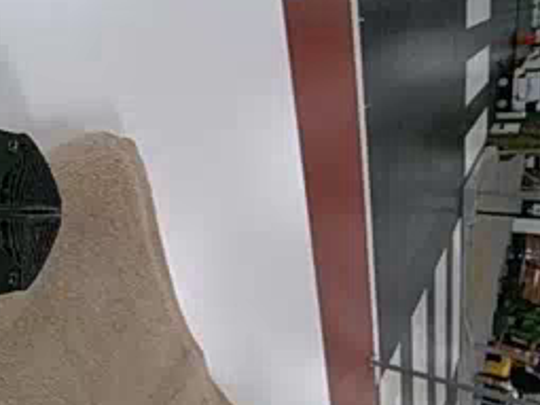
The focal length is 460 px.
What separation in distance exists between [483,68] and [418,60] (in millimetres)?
3666

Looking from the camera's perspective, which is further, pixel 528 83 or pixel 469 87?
pixel 528 83

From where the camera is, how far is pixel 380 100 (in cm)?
328.4

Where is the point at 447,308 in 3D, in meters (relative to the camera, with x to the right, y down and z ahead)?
(2.112, 1.279, 5.778)

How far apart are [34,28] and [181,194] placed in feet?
0.464

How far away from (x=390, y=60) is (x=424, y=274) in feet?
7.448

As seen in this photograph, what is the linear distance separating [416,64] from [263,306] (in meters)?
4.016

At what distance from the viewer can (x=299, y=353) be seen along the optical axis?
0.496 meters

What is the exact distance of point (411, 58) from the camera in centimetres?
391.1

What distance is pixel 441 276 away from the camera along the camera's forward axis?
539.0cm

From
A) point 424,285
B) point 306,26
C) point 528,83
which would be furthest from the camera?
point 528,83

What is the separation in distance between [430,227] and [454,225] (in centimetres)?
118.2

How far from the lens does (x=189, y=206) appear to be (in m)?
0.330

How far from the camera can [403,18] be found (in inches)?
144.44

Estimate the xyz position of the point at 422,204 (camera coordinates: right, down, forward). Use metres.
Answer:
(1.402, 0.023, 4.488)

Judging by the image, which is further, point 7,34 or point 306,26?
point 306,26

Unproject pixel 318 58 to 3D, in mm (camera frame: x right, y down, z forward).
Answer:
(250, -766, 2507)

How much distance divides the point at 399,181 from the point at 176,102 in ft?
12.015

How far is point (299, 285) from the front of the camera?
0.484 metres

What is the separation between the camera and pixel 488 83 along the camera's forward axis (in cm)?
766.4

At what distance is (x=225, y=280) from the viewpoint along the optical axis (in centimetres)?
37.3

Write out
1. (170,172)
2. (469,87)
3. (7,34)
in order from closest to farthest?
(7,34) → (170,172) → (469,87)

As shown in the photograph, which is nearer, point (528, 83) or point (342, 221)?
point (342, 221)
